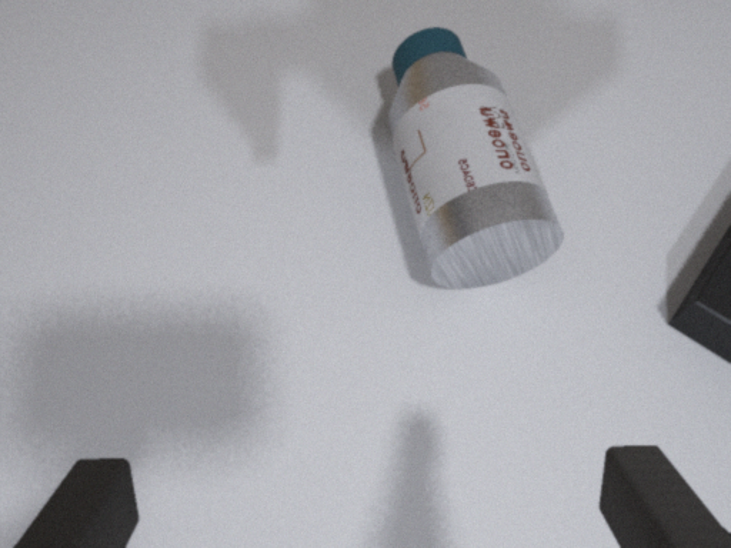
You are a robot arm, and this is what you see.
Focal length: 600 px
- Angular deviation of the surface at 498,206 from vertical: 86 degrees
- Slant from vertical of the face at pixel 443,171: 53 degrees
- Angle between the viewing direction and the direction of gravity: 27 degrees
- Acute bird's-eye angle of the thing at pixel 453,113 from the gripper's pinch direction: 80 degrees
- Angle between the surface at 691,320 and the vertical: 0 degrees
